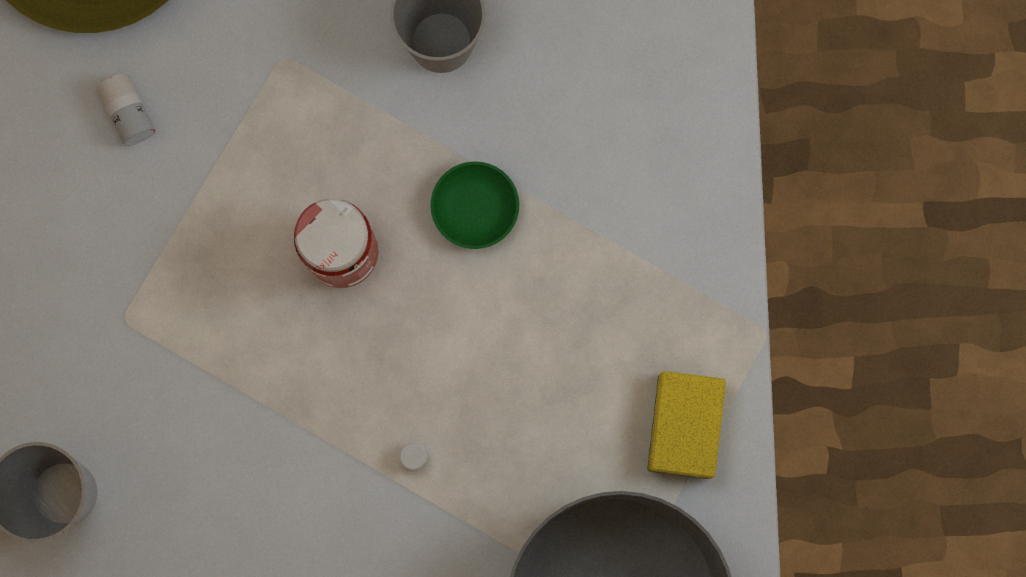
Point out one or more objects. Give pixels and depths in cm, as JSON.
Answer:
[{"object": "bowl", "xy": [475, 205], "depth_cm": 171.7}, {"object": "jar", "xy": [336, 242], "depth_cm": 160.1}]

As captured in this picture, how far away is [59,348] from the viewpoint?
5.588 ft

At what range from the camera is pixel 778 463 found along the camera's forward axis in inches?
91.72

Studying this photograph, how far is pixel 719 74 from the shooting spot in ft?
5.707

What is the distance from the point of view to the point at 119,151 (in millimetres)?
1727

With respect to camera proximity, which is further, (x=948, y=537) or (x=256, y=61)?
(x=948, y=537)

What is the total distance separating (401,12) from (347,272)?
253 millimetres

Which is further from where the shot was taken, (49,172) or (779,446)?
(779,446)

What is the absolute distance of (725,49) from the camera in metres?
1.743

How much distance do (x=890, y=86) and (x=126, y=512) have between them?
1214 mm

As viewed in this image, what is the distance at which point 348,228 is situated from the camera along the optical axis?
1.603 metres

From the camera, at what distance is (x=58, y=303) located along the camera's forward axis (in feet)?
5.606

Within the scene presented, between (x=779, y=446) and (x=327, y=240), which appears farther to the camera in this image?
(x=779, y=446)

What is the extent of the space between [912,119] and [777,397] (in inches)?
16.24

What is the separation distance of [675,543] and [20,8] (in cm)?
80.3

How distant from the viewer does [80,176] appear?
67.87 inches

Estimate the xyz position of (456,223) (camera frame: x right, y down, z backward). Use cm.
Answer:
(-5.3, -6.2, -171.4)

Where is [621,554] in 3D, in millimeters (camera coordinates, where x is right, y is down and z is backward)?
(101, 248, -1677)
